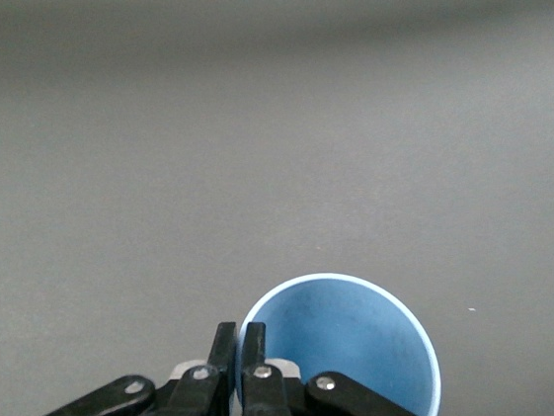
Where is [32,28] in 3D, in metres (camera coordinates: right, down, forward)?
(-0.224, -0.165, 0.346)

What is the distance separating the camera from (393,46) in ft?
1.453

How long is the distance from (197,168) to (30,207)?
131 mm

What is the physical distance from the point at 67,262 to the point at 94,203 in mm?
50

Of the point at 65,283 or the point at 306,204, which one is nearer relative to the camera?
the point at 65,283

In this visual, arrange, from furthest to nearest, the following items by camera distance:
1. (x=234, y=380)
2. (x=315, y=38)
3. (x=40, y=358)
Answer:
(x=315, y=38) → (x=40, y=358) → (x=234, y=380)

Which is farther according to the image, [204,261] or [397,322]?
[204,261]

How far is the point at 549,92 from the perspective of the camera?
471mm

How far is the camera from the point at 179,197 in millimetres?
311

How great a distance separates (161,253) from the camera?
0.289m

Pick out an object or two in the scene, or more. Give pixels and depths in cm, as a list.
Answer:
- cup [343, 343]: 18.4 cm

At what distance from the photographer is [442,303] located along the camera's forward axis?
32.4cm

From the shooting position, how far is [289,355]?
19.3 centimetres

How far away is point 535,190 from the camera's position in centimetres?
40.1

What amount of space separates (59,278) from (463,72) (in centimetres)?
46.4

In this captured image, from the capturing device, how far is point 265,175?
0.337 metres

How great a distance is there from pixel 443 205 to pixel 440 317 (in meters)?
0.108

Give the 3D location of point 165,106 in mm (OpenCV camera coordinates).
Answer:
(-101, -91, 344)
